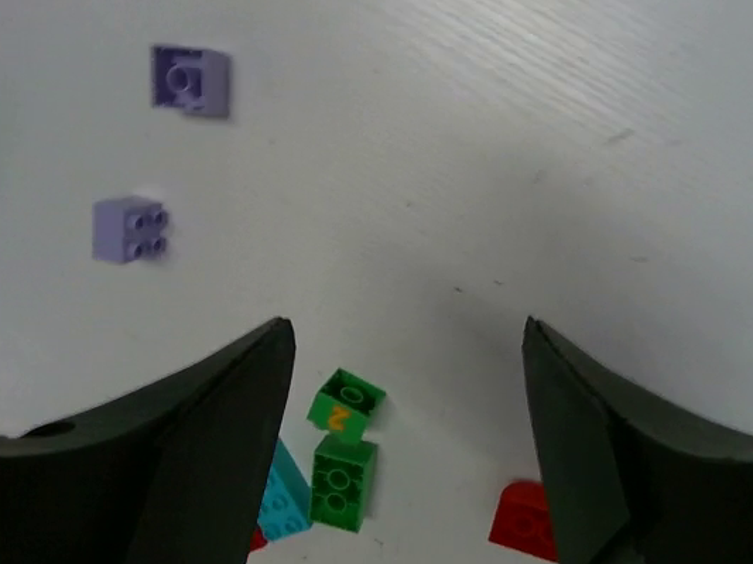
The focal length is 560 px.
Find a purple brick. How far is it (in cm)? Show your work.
Position in the image: (130, 224)
Edges: (131, 197), (131, 260)
Size in the image = 260 - 197 = 63 px
Actual size ≈ 3.5 cm
Distance = focal length * actual size / size in the image = 560 * 3.5 / 63 = 31.1 cm
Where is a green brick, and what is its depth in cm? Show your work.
Position in the image: (344, 465)
Edges: (313, 478), (370, 488)
Size in the image = sqrt((370 - 313)^2 + (488 - 478)^2) = 58 px
Actual size ≈ 3.4 cm
Distance = focal length * actual size / size in the image = 560 * 3.4 / 58 = 32.8 cm
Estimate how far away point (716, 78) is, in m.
0.25
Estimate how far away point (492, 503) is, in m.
0.33
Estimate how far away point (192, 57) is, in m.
0.28
